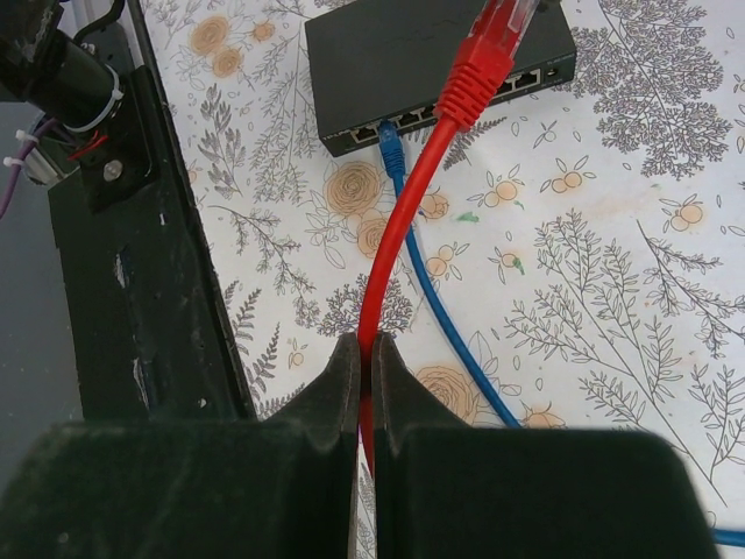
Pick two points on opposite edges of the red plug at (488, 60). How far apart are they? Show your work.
True span: about 1.5 cm
Edges: (460, 48), (510, 70)
Span in pixels = sqrt((510 - 460)^2 + (70 - 48)^2) = 55 px
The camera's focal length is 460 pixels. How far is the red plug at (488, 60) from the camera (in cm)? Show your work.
Depth = focal length * true span / span in pixels = 460 * 1.5 / 55 = 12.5 cm
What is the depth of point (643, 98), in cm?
25.7
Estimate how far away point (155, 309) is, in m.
0.331
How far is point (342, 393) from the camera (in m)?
0.094
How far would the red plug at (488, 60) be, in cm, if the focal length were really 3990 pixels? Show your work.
Depth = focal length * true span / span in pixels = 3990 * 1.5 / 55 = 108.8 cm
